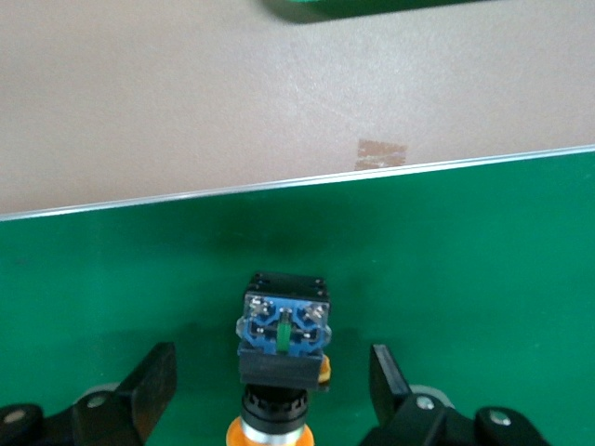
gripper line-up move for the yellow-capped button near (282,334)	0.4 centimeters to the right / 2.4 centimeters up
